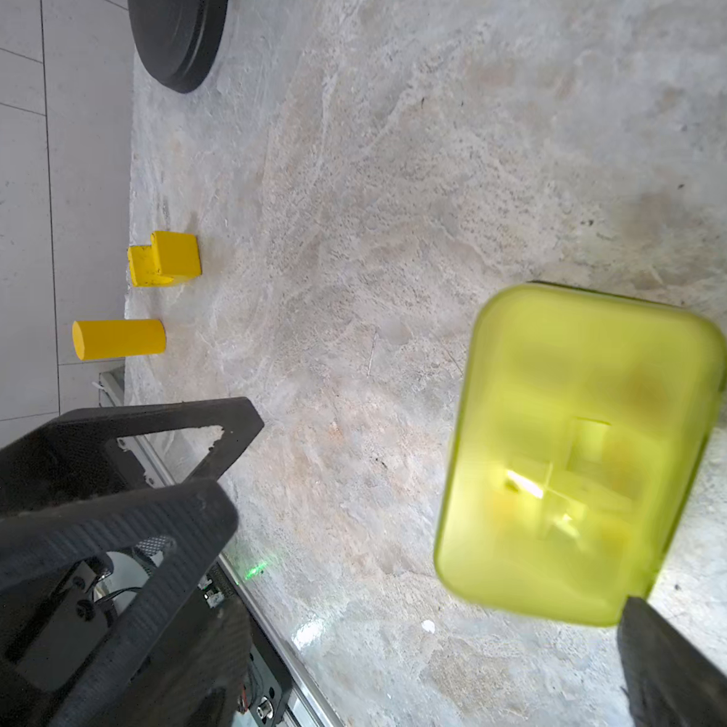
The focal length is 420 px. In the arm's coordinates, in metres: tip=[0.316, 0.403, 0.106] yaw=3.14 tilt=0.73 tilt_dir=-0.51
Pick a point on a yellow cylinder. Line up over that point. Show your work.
Yellow cylinder: at (105, 340)
Where the gripper would land: (569, 490)
Error right in the image ≈ -0.382 m
Error up in the image ≈ 0.046 m
Image right, in the arm's axes = (cos(yaw), sin(yaw)) = (cos(3.14), sin(3.14)) = (-1.000, 0.002)
Image up, in the arm's axes = (-sin(yaw), cos(yaw)) = (-0.002, -1.000)
Move = error right × image right + error up × image up = -0.382 × (-1.000, 0.002) + 0.046 × (-0.002, -1.000) = (0.382, -0.047) m
Target = tip + move = (0.316, 0.403) + (0.382, -0.047) = (0.698, 0.356) m
Distance to move = √(0.382² + (-0.047)²) = 0.385 m
Lined up to begin with (within 0.02 m)? 0.385 ≥ 0.02, so no
